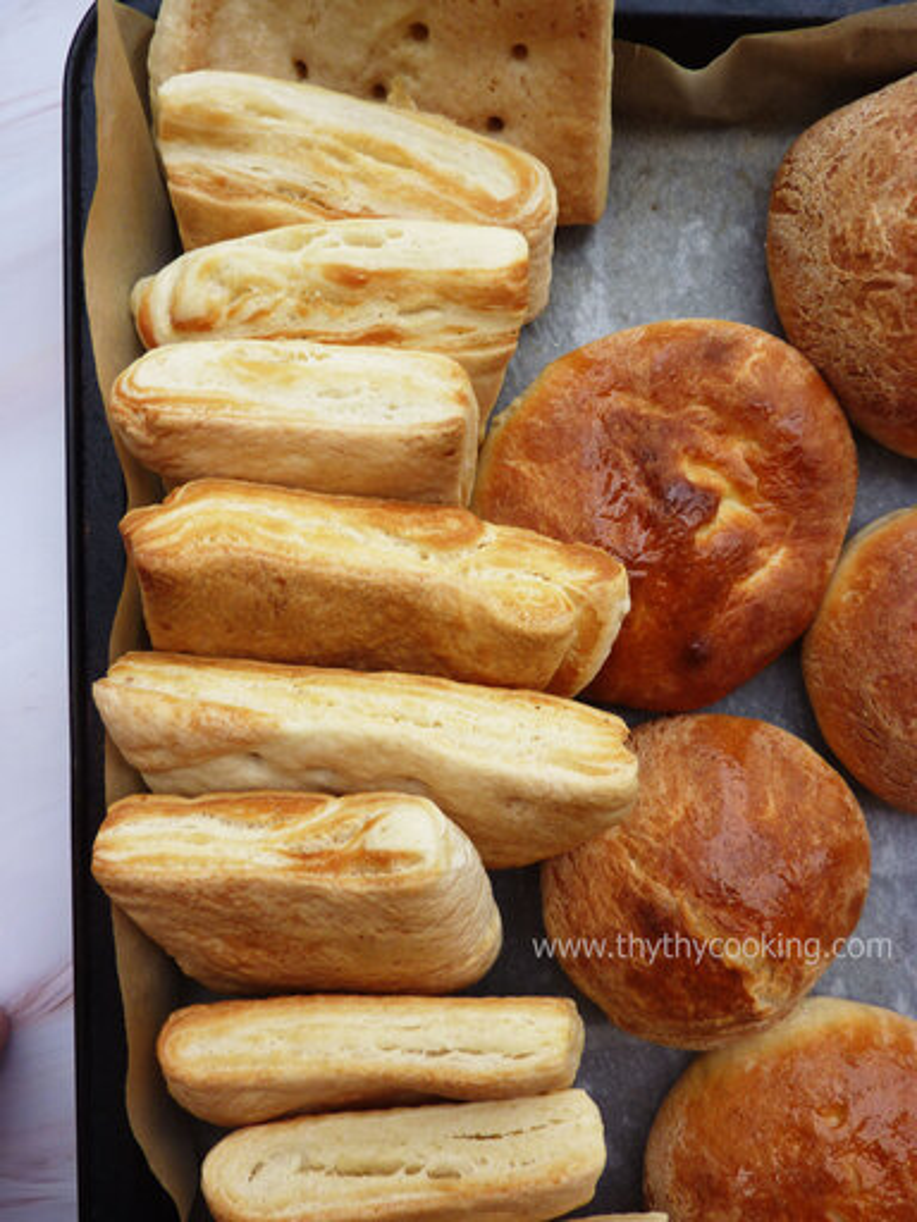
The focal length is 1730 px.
depth at the golden brown pastry at (376,745)	36.1 cm
the browned round bun at (686,497) depth	41.6 cm
point (60,1003) depth (from camera)	46.6 cm
Euclidean distance the golden brown pastry at (376,745) to the browned round bun at (686,497)	10.6 cm
